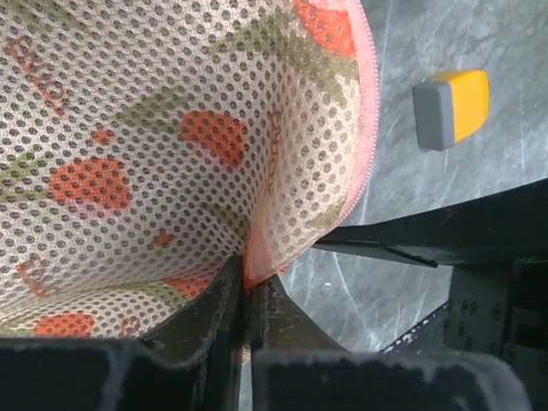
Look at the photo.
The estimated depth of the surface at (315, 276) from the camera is 280 millimetres.
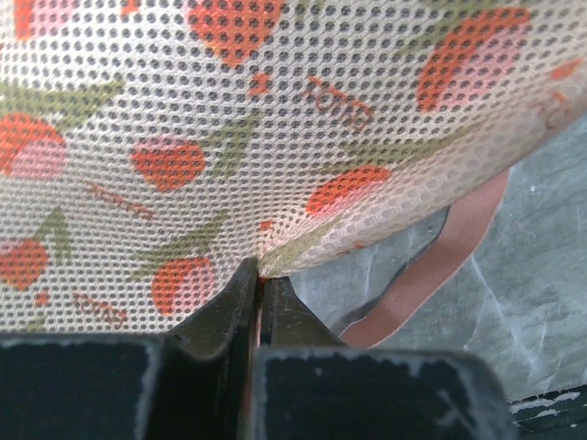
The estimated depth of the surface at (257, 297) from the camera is 106 millimetres.
